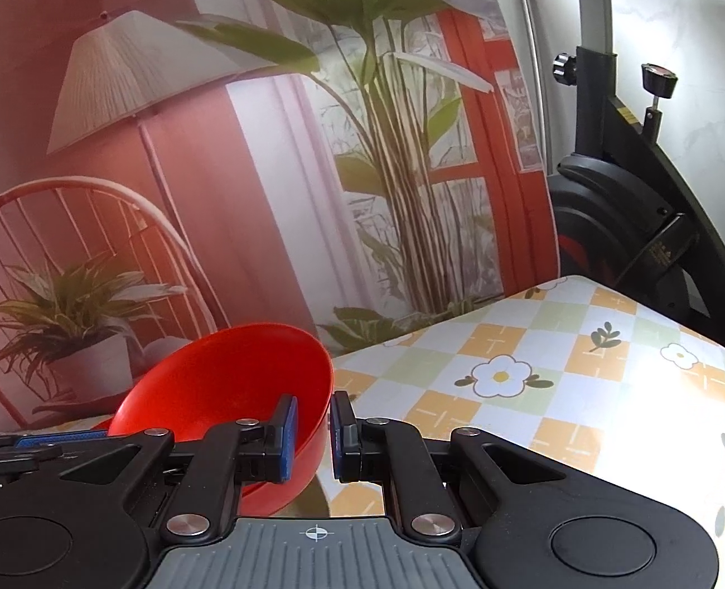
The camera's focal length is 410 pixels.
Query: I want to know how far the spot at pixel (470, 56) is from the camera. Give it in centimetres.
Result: Close to 48.3 centimetres.
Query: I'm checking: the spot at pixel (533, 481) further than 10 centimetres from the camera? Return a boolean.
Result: false
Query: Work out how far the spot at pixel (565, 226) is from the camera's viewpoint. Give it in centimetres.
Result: Approximately 68.8 centimetres.
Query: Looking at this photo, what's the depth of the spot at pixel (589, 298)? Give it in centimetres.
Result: Approximately 42.1 centimetres.
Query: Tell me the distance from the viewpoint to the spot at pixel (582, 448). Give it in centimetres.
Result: Approximately 26.8 centimetres.
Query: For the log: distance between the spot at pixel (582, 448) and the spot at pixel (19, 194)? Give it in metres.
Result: It comes to 0.638 metres.
